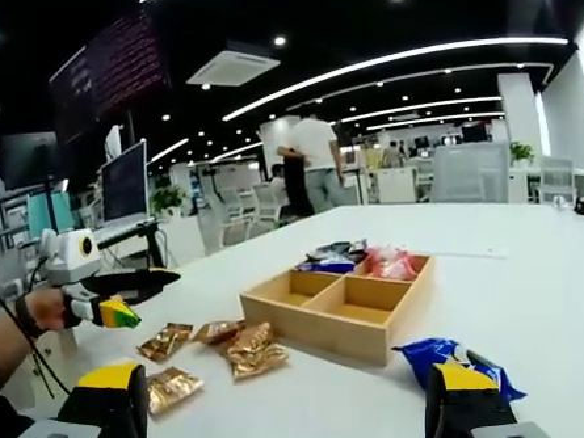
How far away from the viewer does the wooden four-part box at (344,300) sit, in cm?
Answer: 36.2 cm
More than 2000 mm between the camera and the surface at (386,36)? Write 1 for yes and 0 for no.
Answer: 1
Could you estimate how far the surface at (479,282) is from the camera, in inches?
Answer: 13.4 in
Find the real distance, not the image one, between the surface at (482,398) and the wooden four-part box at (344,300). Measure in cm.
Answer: 30.7 cm
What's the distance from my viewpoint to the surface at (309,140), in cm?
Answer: 288.1 cm
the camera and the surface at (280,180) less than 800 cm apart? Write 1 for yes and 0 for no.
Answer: 1
